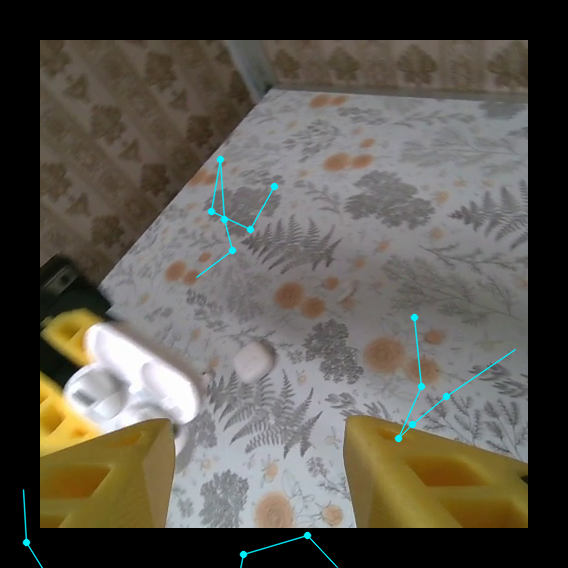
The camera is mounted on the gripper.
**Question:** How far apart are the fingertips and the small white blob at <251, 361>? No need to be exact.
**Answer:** Approx. 38 centimeters

